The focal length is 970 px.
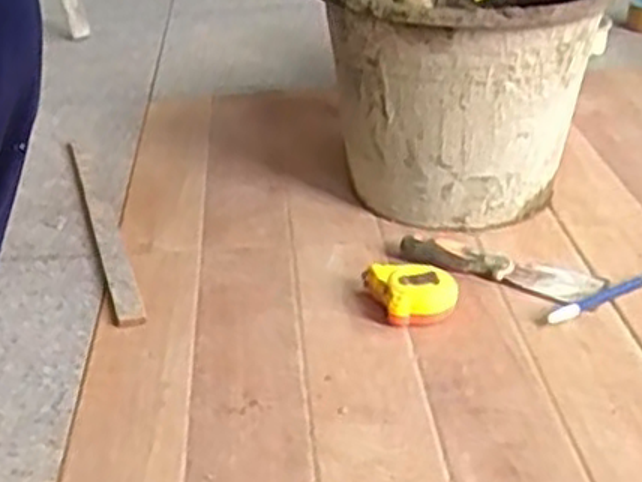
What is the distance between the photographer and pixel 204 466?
2.431 feet

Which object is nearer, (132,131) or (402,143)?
(402,143)

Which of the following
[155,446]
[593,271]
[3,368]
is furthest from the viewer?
[593,271]

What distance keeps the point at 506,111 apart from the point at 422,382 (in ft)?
1.044

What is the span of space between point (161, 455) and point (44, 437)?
3.98 inches

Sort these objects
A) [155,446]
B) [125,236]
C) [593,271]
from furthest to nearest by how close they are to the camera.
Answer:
[125,236]
[593,271]
[155,446]

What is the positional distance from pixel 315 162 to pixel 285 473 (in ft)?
1.828

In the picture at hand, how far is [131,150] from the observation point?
1.278 meters

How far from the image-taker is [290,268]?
100.0 cm

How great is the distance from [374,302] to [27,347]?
0.330 meters

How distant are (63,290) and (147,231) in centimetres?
14.6

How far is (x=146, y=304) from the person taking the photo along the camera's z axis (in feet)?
3.120

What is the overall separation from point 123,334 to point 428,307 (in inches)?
11.19

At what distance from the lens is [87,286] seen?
98.2 centimetres

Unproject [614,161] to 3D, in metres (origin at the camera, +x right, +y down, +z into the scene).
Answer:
(0.371, -0.101, 1.263)

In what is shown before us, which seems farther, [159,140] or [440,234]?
[159,140]

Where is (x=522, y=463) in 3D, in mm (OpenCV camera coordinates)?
(150, 166, 736)

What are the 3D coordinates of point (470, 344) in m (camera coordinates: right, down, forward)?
(0.131, 0.091, 0.868)

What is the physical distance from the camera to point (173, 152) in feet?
4.265

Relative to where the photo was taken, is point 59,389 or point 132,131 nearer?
point 59,389

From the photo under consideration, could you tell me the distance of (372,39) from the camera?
0.961 metres

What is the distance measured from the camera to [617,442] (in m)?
0.759

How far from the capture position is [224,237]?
3.502 ft
